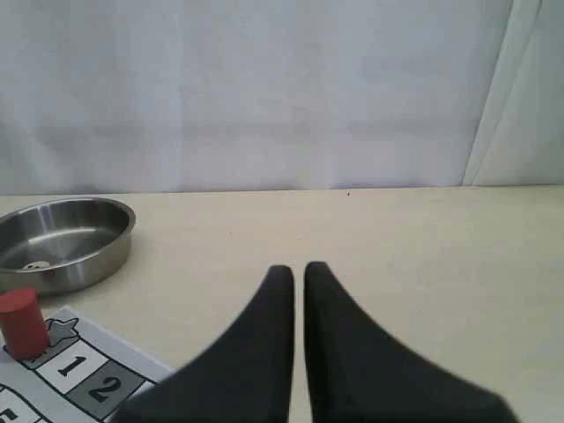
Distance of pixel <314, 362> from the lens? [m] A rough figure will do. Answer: 0.10
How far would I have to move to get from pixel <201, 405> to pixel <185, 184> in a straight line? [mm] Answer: 687
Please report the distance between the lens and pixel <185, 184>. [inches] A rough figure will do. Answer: 28
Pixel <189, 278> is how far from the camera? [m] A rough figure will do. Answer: 0.50
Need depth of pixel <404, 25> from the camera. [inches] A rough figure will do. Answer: 25
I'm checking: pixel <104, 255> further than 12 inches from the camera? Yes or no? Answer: yes
